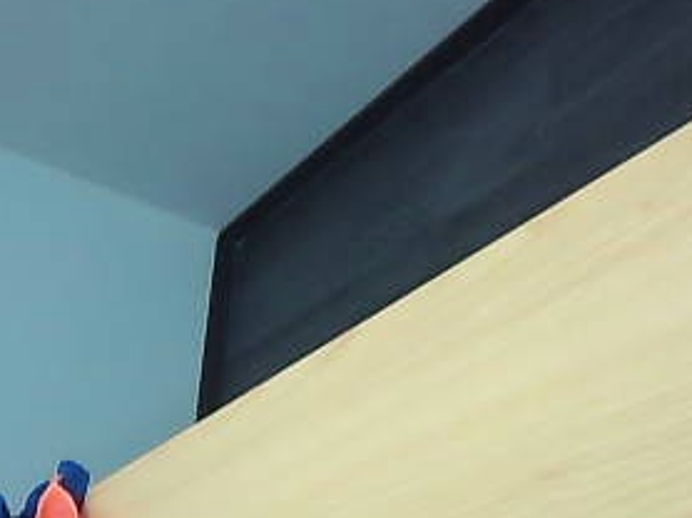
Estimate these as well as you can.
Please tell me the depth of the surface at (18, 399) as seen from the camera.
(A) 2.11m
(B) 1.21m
(A) 2.11m
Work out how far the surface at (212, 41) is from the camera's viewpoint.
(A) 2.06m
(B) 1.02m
(A) 2.06m
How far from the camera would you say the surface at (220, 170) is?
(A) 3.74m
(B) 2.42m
(B) 2.42m
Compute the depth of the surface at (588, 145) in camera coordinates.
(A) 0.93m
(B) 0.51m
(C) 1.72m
(C) 1.72m
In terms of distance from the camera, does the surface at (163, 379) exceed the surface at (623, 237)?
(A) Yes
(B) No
(A) Yes
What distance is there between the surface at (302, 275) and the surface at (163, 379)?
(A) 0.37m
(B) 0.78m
(A) 0.37m
